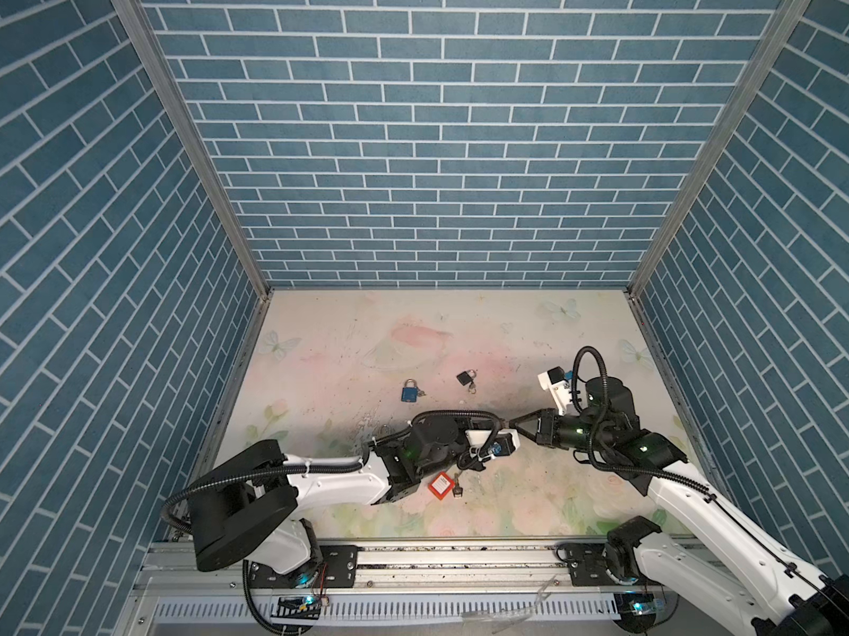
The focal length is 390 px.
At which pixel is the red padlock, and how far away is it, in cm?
(441, 485), 83.9 cm
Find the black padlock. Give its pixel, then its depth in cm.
(465, 378), 102.3 cm
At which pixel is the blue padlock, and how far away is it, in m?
(409, 392), 0.992 m
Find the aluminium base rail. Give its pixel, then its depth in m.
(546, 587), 0.731 m
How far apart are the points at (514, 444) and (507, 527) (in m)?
0.27
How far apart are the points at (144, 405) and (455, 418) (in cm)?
60.0
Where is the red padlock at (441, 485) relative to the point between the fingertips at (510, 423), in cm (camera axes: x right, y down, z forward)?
-13.4, 15.2, 7.5
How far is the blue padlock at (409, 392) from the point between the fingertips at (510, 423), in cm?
31.3
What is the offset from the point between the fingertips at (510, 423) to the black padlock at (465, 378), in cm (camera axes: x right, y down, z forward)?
-6.9, -5.3, 25.9
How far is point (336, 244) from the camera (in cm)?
113.6
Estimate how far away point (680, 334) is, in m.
1.06
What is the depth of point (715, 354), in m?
0.93
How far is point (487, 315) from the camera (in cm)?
117.4
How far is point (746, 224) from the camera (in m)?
0.84
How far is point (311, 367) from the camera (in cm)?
105.5
